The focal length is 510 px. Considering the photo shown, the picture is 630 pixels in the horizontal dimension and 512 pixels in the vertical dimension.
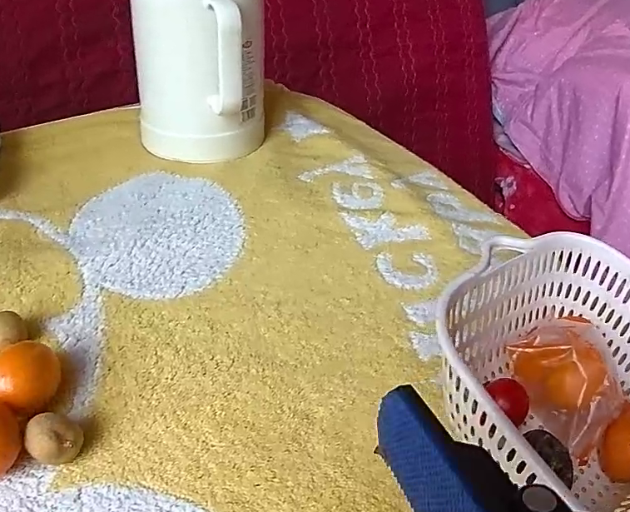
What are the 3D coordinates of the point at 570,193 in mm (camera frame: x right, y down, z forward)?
(638, -143, 1140)

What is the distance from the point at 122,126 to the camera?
502 mm

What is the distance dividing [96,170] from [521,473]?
41.8cm

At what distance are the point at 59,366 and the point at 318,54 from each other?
2.965 feet

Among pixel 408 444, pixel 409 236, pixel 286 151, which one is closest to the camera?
pixel 408 444

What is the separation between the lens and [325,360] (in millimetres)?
293

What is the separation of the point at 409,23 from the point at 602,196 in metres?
0.58

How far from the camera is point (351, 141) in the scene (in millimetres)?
523

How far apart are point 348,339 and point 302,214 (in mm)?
129

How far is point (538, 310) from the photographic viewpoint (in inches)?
11.98

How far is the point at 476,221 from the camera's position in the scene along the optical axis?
0.43m

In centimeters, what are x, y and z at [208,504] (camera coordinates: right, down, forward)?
(-4.3, 11.5, 21.4)

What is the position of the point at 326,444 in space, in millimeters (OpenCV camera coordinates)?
(10, 94, 249)

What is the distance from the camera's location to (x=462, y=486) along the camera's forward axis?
0.08 m

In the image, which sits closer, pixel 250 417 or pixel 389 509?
pixel 389 509

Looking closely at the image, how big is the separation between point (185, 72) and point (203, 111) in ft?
0.13

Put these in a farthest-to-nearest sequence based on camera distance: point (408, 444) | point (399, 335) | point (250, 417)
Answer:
1. point (399, 335)
2. point (250, 417)
3. point (408, 444)

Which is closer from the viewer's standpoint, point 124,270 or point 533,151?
point 124,270

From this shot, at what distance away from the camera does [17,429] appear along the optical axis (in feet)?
0.66

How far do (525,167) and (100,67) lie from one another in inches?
42.07

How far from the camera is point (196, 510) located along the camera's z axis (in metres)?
0.21

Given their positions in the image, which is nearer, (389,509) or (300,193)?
(389,509)

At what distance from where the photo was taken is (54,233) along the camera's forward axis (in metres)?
0.35
